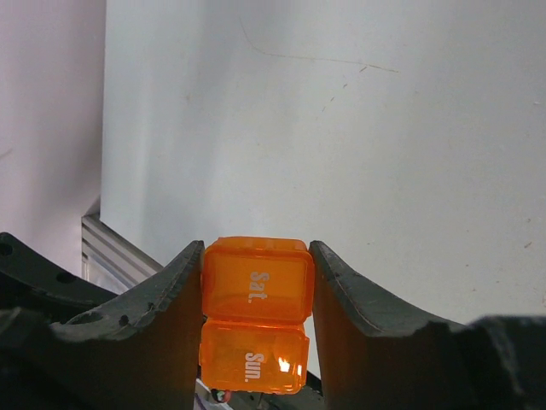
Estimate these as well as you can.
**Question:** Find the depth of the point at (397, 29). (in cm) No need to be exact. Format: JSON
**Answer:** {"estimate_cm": 28}

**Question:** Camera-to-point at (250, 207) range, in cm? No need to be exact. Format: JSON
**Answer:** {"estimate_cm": 40}

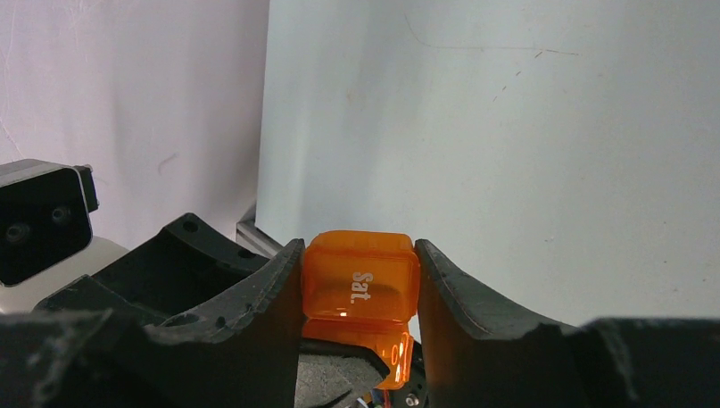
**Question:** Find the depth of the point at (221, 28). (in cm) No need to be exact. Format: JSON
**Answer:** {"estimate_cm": 51}

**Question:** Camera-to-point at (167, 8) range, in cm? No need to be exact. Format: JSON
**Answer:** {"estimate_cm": 46}

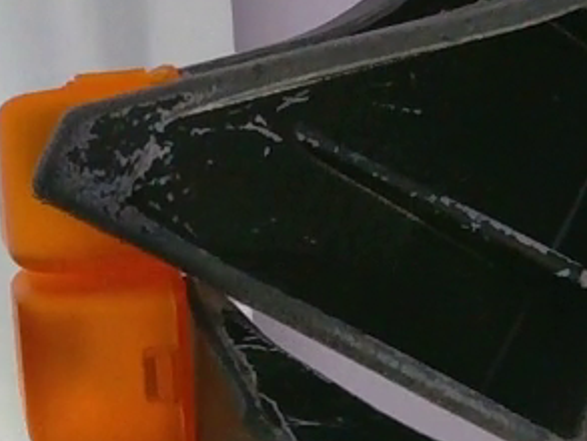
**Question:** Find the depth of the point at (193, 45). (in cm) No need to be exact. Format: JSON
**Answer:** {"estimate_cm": 77}

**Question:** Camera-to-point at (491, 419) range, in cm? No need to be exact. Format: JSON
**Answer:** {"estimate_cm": 12}

